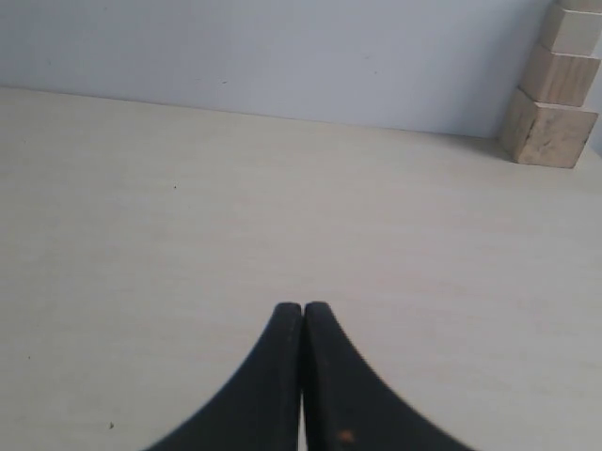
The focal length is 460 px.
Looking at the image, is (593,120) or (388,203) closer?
(388,203)

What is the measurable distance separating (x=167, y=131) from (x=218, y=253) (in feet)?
0.82

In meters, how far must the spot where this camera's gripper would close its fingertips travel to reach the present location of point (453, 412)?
0.22

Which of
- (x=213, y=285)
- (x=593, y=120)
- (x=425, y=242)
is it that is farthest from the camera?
(x=593, y=120)

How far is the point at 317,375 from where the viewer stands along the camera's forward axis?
0.08 m

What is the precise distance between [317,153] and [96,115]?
291 millimetres

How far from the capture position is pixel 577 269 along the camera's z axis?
0.43m

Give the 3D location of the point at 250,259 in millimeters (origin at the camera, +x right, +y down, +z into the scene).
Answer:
(-42, 46, 401)

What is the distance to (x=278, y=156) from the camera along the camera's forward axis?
1.844 feet

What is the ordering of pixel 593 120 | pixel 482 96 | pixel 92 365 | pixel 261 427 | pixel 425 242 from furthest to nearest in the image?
pixel 482 96
pixel 593 120
pixel 425 242
pixel 92 365
pixel 261 427

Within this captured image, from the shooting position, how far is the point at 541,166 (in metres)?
0.60

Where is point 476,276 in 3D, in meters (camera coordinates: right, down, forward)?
(0.155, 0.061, 0.409)

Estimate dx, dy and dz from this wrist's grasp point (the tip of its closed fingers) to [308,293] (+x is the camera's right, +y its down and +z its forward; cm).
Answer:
(0.6, 3.6, 25.3)

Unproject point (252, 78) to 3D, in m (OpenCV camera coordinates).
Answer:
(-0.063, -0.174, 0.627)

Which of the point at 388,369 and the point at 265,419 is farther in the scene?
the point at 388,369

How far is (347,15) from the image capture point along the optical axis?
57.6cm

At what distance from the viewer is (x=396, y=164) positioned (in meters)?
0.57

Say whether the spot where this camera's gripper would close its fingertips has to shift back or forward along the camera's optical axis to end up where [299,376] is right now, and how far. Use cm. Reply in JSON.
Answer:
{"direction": "back", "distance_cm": 2.5}

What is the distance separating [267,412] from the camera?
69 millimetres

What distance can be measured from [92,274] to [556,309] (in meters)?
0.38

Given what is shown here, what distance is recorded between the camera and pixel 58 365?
0.986 ft

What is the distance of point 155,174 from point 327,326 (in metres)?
0.44

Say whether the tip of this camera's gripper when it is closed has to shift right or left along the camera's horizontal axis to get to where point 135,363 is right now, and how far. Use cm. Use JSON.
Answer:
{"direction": "left", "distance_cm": 10.9}

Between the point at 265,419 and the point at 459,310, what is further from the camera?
the point at 459,310

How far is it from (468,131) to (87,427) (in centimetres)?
57.7

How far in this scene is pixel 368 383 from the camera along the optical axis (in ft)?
0.26

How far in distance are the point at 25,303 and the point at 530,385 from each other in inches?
14.18
